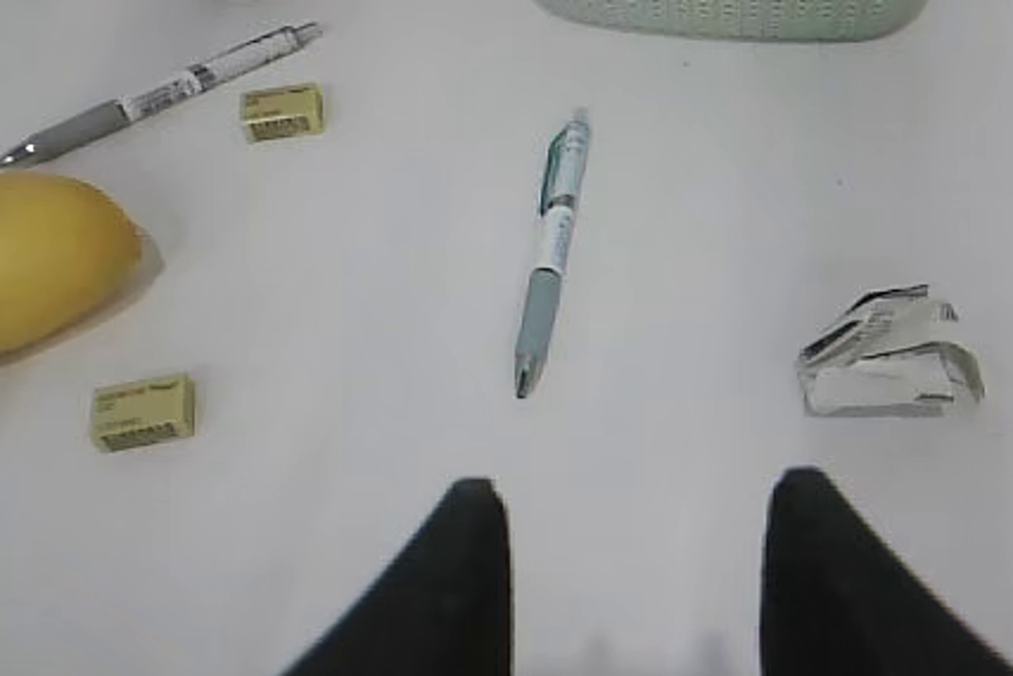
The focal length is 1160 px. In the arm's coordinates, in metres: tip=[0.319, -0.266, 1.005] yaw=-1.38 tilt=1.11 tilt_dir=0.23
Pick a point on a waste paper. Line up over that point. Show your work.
Waste paper: pixel (888, 359)
Going straight down, the gripper lands: below the picture
Offset right in the picture ≈ 0.076 m
Offset up in the picture ≈ 0.182 m
Picture right, in the arm's axes = (cos(yaw), sin(yaw)) = (cos(-1.38), sin(-1.38)) = (0.190, -0.982)
Picture up, in the arm's axes = (-sin(yaw), cos(yaw)) = (0.982, 0.190)
Move = offset right × picture right + offset up × picture up = 0.076 × (0.190, -0.982) + 0.182 × (0.982, 0.190) = (0.193, -0.040) m
Goal = tip + move = (0.319, -0.266) + (0.193, -0.040) = (0.512, -0.306) m
Distance to move = √(0.193² + (-0.040)²) = 0.197 m
Lined up to begin with (within 0.02 m)? 0.197 ≥ 0.02, so no
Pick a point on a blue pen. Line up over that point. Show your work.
Blue pen: pixel (553, 245)
Going straight down, the gripper lands: below the picture
Offset right in the picture ≈ -0.041 m
Offset up in the picture ≈ 0.239 m
Picture right, in the arm's axes = (cos(yaw), sin(yaw)) = (cos(-1.38), sin(-1.38)) = (0.190, -0.982)
Picture up, in the arm's axes = (-sin(yaw), cos(yaw)) = (0.982, 0.190)
Move = offset right × picture right + offset up × picture up = -0.041 × (0.190, -0.982) + 0.239 × (0.982, 0.190) = (0.227, 0.086) m
Goal = tip + move = (0.319, -0.266) + (0.227, 0.086) = (0.546, -0.180) m
Distance to move = √(0.227² + 0.086²) = 0.243 m
Lined up to begin with (within 0.02 m)? 0.243 ≥ 0.02, so no
